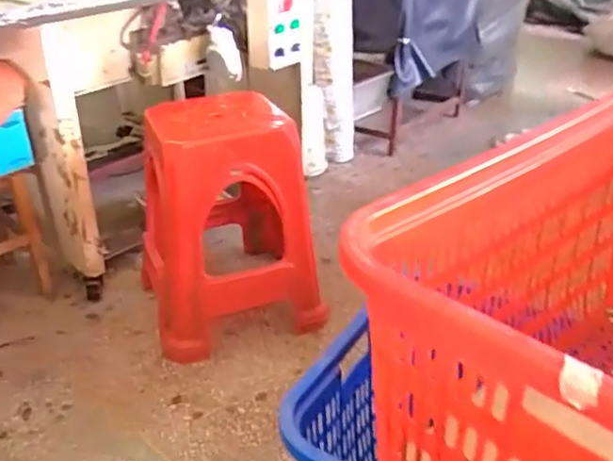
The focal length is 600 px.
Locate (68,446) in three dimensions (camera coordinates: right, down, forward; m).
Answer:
(-0.476, 0.432, 1.145)

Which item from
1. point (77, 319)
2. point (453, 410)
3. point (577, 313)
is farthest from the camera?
point (77, 319)

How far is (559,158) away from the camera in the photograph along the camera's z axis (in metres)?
0.719

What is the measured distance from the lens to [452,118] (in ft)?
9.052

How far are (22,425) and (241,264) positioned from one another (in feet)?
2.276

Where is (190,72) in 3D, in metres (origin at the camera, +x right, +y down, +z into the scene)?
(-0.377, -0.513, 1.907)

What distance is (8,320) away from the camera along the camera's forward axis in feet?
4.982

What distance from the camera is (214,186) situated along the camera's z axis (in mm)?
1240

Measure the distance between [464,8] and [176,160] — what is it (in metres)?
1.600

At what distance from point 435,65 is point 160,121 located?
1.487m

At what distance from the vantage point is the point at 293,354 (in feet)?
4.412

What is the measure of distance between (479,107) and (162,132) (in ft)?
6.061

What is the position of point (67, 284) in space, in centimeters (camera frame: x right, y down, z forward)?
(-67.3, 15.1, 161.2)

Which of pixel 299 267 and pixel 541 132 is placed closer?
pixel 541 132

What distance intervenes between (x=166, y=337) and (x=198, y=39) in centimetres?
97.2

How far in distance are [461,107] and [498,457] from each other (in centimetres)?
253.1

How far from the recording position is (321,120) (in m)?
2.204

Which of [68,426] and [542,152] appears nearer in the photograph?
[542,152]

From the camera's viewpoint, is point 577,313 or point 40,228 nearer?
point 577,313

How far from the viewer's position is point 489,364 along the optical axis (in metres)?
0.435

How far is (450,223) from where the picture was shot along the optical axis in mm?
601

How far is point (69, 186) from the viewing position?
1424 mm

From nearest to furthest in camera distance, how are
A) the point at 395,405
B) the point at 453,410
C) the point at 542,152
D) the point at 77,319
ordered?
the point at 453,410 → the point at 395,405 → the point at 542,152 → the point at 77,319
